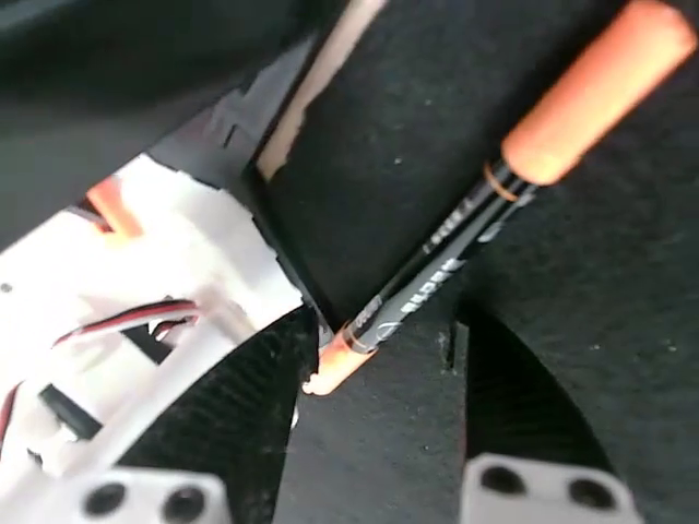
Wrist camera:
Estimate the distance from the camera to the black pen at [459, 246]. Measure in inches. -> About 4.3 inches.
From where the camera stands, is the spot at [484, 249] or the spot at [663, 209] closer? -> The spot at [663, 209].
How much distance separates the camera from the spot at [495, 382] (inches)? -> About 3.9 inches.
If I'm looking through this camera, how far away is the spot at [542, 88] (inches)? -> About 3.4 inches.
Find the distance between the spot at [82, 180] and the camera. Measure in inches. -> About 2.9 inches.
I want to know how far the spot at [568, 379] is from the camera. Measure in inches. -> About 5.0 inches.
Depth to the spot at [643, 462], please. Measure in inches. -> About 5.2 inches.
